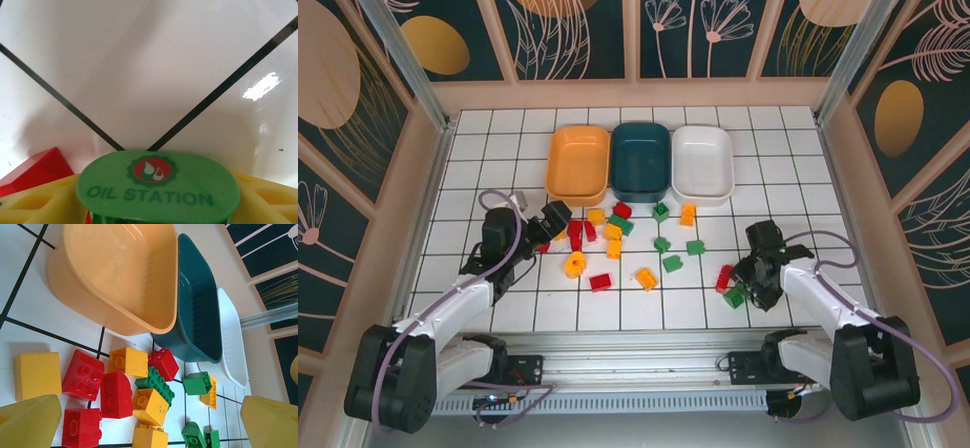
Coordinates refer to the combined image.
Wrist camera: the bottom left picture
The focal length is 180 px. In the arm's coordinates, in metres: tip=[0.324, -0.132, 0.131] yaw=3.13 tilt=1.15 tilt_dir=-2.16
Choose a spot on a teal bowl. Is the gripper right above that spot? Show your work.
Teal bowl: pixel (195, 313)
Where the gripper would land: (46, 409)
Gap right in the picture ≈ 0.285 m
Gap up in the picture ≈ 0.222 m
Picture right, in the arm's axes = (cos(yaw), sin(yaw)) = (cos(3.13), sin(3.13)) = (-1.000, 0.012)
Picture up, in the arm's axes = (-sin(yaw), cos(yaw)) = (-0.012, -1.000)
Move = gap right × picture right + gap up × picture up = 0.285 × (-1.000, 0.012) + 0.222 × (-0.012, -1.000) = (-0.288, -0.219) m
Target = tip + move = (0.324, -0.132) + (-0.288, -0.219) = (0.036, -0.351) m
Distance to move = √((-0.288)² + (-0.219)²) = 0.362 m
Lined up (within 0.02 m)? 0.362 ≥ 0.02, so no
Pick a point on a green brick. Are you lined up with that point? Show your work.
Green brick: pixel (156, 385)
Where the gripper would land: (46, 409)
Gap right in the picture ≈ 0.133 m
Gap up in the picture ≈ 0.036 m
Picture right, in the arm's axes = (cos(yaw), sin(yaw)) = (cos(3.13), sin(3.13)) = (-1.000, 0.012)
Picture up, in the arm's axes = (-sin(yaw), cos(yaw)) = (-0.012, -1.000)
Move = gap right × picture right + gap up × picture up = 0.133 × (-1.000, 0.012) + 0.036 × (-0.012, -1.000) = (-0.133, -0.034) m
Target = tip + move = (0.324, -0.132) + (-0.133, -0.034) = (0.191, -0.166) m
Distance to move = √((-0.133)² + (-0.034)²) = 0.137 m
Lined up (within 0.02 m)? 0.137 ≥ 0.02, so no
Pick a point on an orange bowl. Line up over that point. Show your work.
Orange bowl: pixel (116, 270)
Where the gripper would land: (46, 409)
Gap right in the picture ≈ 0.056 m
Gap up in the picture ≈ 0.196 m
Picture right, in the arm's axes = (cos(yaw), sin(yaw)) = (cos(3.13), sin(3.13)) = (-1.000, 0.012)
Picture up, in the arm's axes = (-sin(yaw), cos(yaw)) = (-0.012, -1.000)
Move = gap right × picture right + gap up × picture up = 0.056 × (-1.000, 0.012) + 0.196 × (-0.012, -1.000) = (-0.058, -0.195) m
Target = tip + move = (0.324, -0.132) + (-0.058, -0.195) = (0.266, -0.327) m
Distance to move = √((-0.058)² + (-0.195)²) = 0.203 m
Lined up already (within 0.02 m)? 0.203 ≥ 0.02, so no
